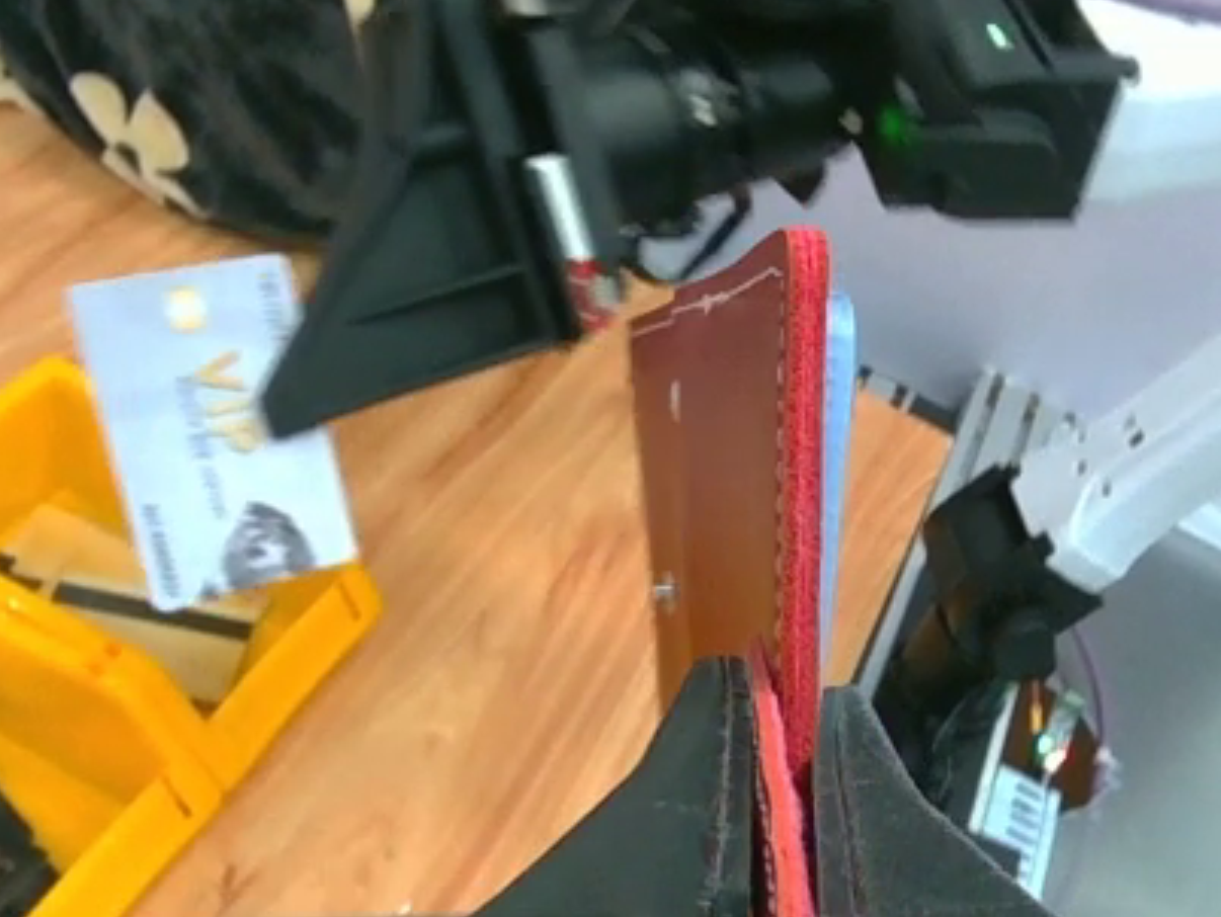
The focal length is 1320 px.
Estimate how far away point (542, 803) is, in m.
0.616
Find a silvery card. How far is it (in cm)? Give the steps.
Location: (235, 499)
Edges: (175, 271), (254, 586)
Size in the image = sqrt((254 - 175)^2 + (586 - 271)^2) = 325 px
Actual size ≈ 8.4 cm
Depth = focal length * actual size / size in the image = 1320 * 8.4 / 325 = 34.1 cm
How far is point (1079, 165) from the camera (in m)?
0.425
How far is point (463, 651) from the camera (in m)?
0.654
